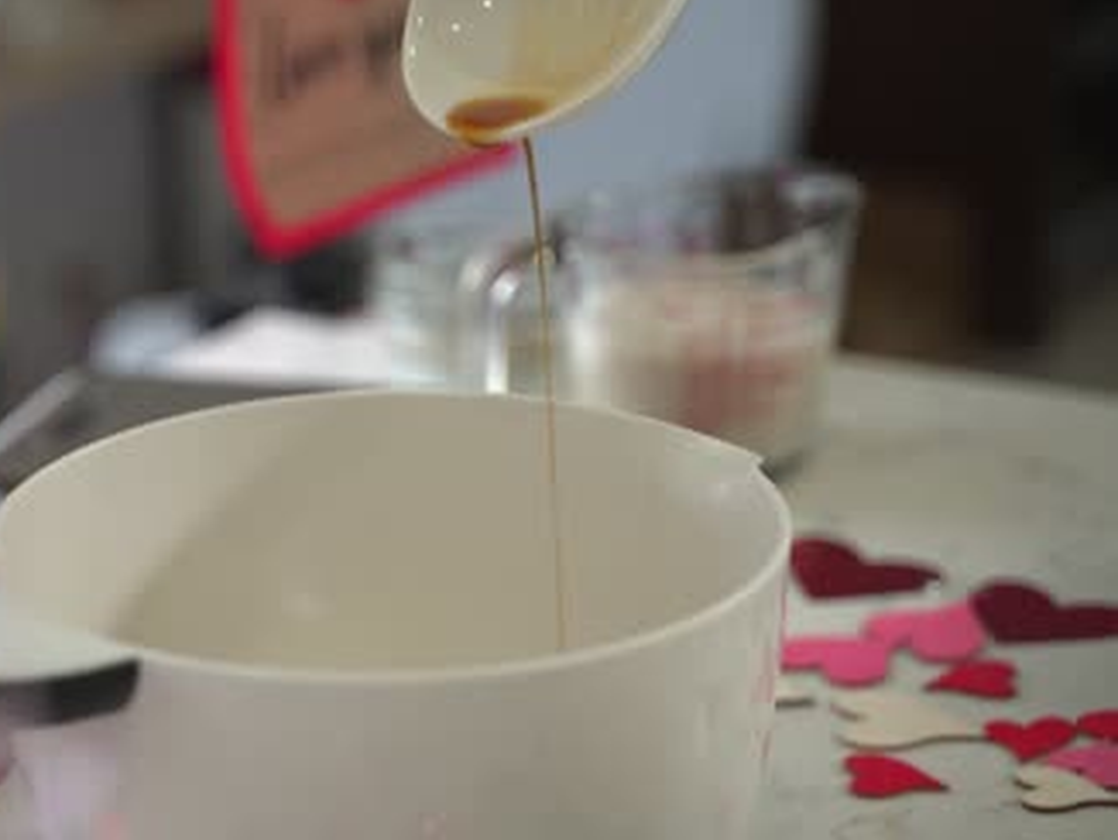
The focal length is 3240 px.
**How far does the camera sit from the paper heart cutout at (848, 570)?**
I'd say 45.3 inches.

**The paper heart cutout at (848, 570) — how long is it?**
It measures roughly 2.1 inches.

